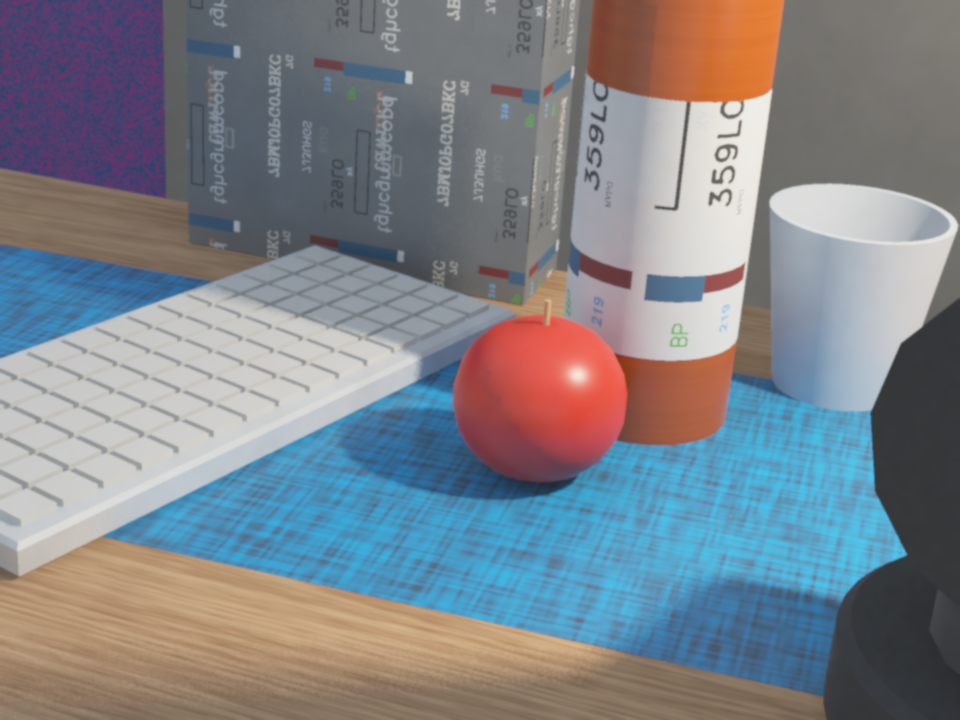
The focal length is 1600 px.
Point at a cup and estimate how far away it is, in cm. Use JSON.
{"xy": [849, 287], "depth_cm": 69.5}
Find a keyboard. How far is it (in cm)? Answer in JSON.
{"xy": [207, 389], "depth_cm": 66.7}
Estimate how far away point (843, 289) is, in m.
0.697
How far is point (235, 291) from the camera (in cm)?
77.0
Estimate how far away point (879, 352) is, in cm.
71.3
